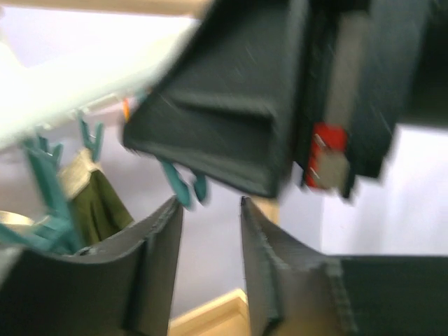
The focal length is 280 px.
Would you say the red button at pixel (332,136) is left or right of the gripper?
right

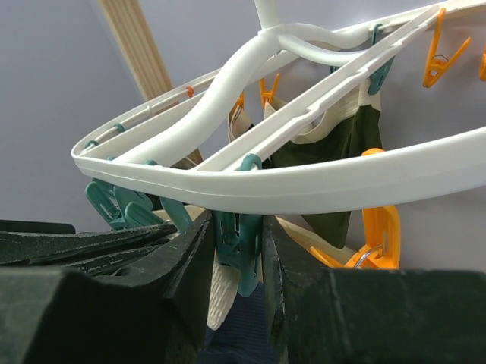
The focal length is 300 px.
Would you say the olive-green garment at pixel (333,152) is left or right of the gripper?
right

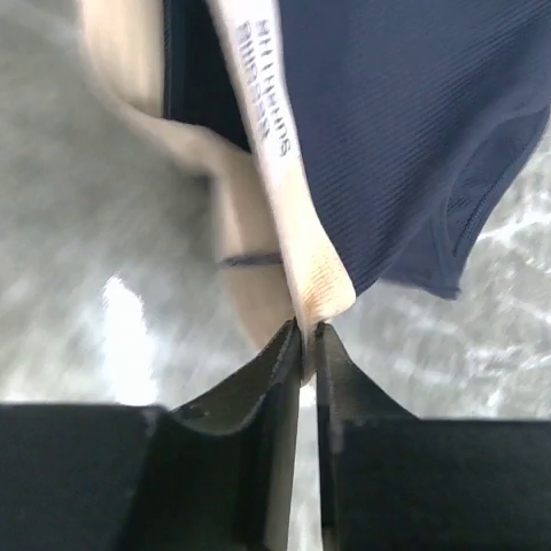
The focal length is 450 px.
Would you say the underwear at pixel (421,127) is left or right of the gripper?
right

